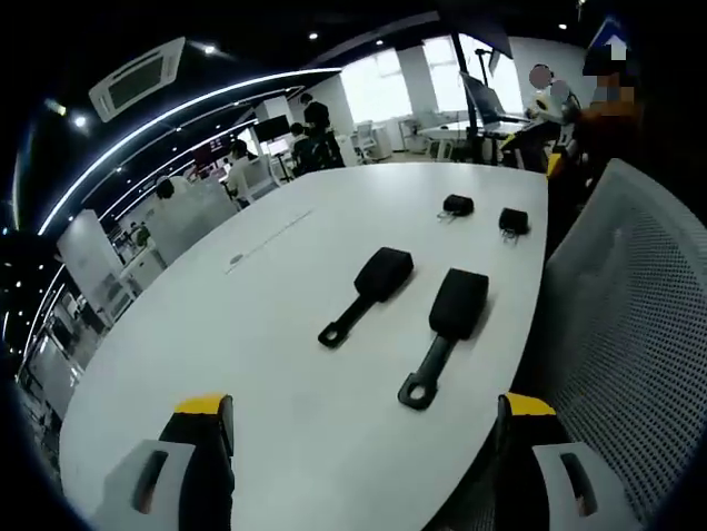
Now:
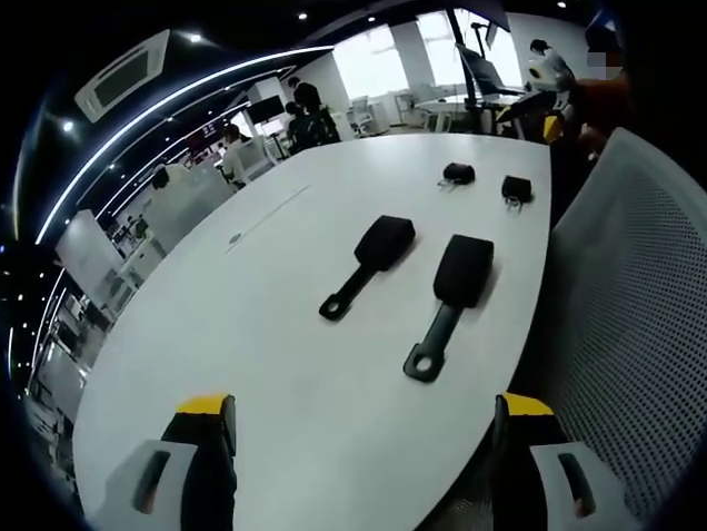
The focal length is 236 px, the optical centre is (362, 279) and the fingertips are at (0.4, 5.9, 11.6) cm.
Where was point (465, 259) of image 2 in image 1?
[460, 293]
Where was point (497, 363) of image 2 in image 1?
[488, 392]
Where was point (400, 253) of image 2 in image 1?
[398, 285]
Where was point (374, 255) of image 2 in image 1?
[372, 286]
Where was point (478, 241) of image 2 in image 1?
[474, 275]
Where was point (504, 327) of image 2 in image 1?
[495, 358]
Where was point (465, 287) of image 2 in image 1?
[460, 320]
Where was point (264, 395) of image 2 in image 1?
[260, 411]
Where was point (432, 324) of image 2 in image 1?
[427, 354]
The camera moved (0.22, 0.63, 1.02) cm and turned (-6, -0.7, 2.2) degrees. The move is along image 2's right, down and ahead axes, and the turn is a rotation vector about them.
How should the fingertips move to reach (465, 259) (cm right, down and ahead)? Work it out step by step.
In image 1: (460, 293)
Lens distortion: small
Corrected for the turn = (460, 293) rotated by (6, 0.7, -2.2) degrees = (463, 264)
Shift in y = 264 - 259 = 5 px, too small to triangulate
Depth ≈ 21.6 cm
Right of the camera ≈ 10.1 cm
Down from the camera ≈ -2.0 cm
Offset = (right, down, depth) - fingertips = (10.1, -2.0, 21.6) - (0.4, 5.9, 11.6) = (9.7, -7.9, 10.0) cm
Between the fingers? no
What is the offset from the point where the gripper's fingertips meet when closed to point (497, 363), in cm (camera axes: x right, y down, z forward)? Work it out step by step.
In image 1: (488, 392)
Lens distortion: too large to triangulate
Depth ≈ 16.9 cm
Right of the camera ≈ 11.5 cm
Down from the camera ≈ 7.2 cm
Offset = (right, down, depth) - fingertips = (11.5, 7.2, 16.9) - (0.4, 5.9, 11.6) = (11.1, 1.3, 5.3) cm
Between the fingers? no
